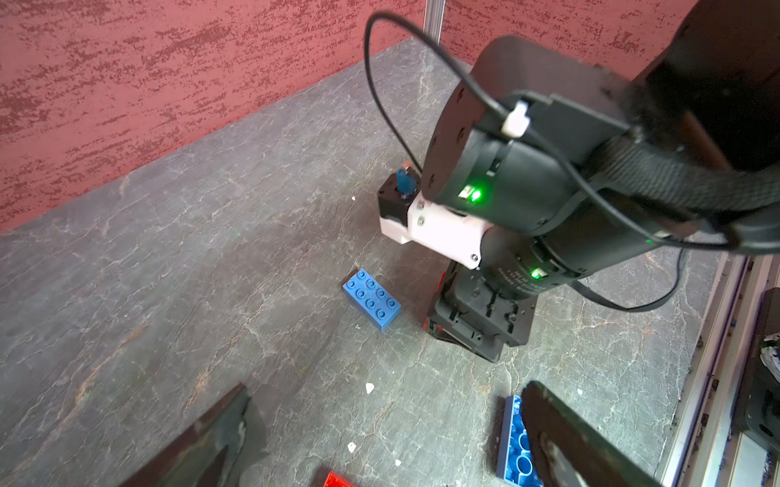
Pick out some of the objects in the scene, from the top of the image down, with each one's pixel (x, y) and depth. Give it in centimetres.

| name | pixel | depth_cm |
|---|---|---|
| blue toy brick | [378, 304] | 30.4 |
| blue toy brick | [515, 466] | 23.0 |

